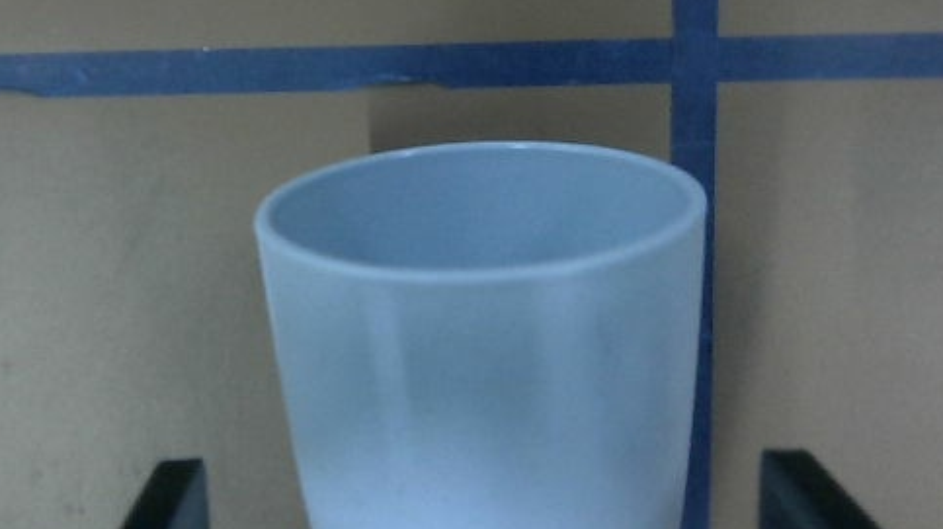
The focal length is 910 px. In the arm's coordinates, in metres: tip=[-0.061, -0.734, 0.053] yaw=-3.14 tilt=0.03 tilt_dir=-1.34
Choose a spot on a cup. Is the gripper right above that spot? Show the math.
Cup: pixel (487, 303)
Going straight down, the gripper lands at: (477, 475)
Error right in the image ≈ 0.000 m
Error up in the image ≈ 0.037 m
Image right, in the arm's axes = (cos(yaw), sin(yaw)) = (cos(-3.14), sin(-3.14)) = (-1.000, -0.002)
Image up, in the arm's axes = (-sin(yaw), cos(yaw)) = (0.002, -1.000)
Move = error right · image right + error up · image up = 0.000 · (-1.000, -0.002) + 0.037 · (0.002, -1.000) = (0.000, -0.037) m
New position = tip + move = (-0.061, -0.734) + (0.000, -0.037) = (-0.061, -0.771) m
Length of the move = √(0.000² + (-0.037)²) = 0.037 m
Lined up (within 0.02 m)? 0.037 ≥ 0.02, so no
